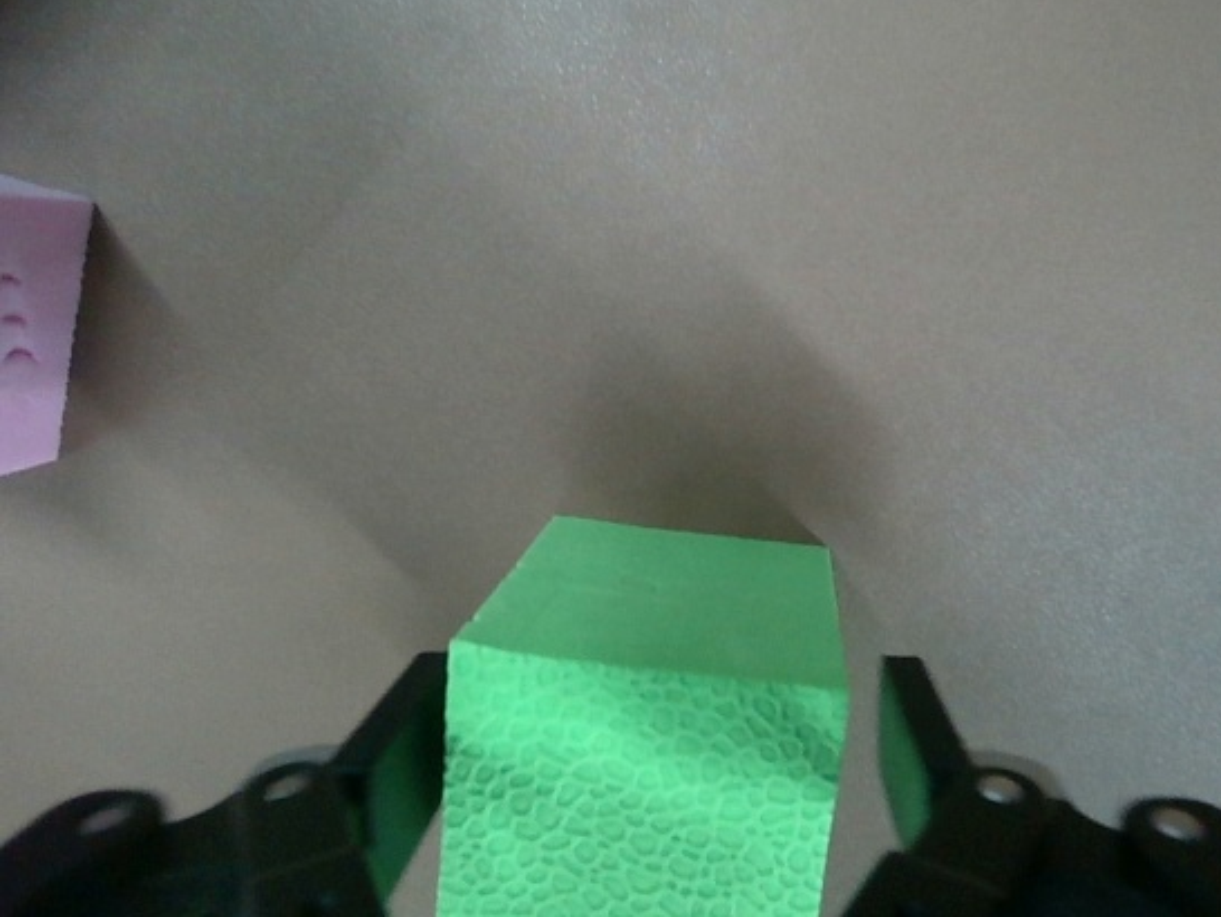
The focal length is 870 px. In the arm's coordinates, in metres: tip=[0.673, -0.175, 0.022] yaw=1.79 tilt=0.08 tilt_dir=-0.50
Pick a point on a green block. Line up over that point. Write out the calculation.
Green block: at (645, 741)
Going straight down, the gripper lands at: (668, 717)
Offset right in the picture ≈ 0.000 m
Offset up in the picture ≈ 0.015 m, after correcting for the viewing angle (in raw pixels, the point is below the landing spot)
Picture right, in the arm's axes = (cos(yaw), sin(yaw)) = (cos(1.79), sin(1.79)) = (-0.217, 0.976)
Picture up, in the arm's axes = (-sin(yaw), cos(yaw)) = (-0.976, -0.217)
Move = offset right · picture right + offset up · picture up = 0.000 · (-0.217, 0.976) + 0.015 · (-0.976, -0.217) = (-0.015, -0.003) m
Target = tip + move = (0.673, -0.175) + (-0.015, -0.003) = (0.658, -0.178) m
Length of the move = √((-0.015)² + (-0.003)²) = 0.015 m
Lined up before the move (within 0.02 m)? 0.015 < 0.02, so yes
